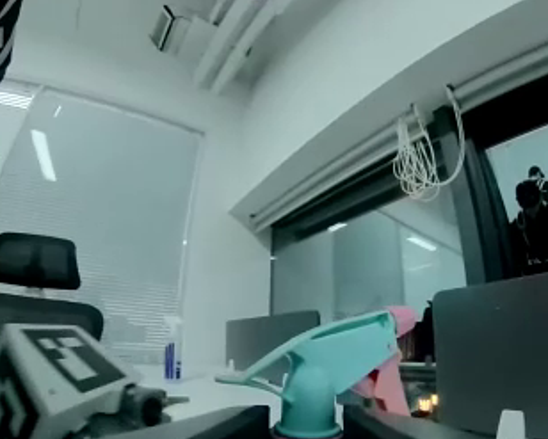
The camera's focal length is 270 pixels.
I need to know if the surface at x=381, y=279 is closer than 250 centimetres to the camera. yes
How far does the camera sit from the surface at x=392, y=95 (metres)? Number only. 0.905
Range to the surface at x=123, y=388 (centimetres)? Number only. 12.7
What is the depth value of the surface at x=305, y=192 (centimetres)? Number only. 143.7
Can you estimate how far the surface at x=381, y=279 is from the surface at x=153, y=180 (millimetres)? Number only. 1485
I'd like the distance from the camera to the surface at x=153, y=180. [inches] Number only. 67.1
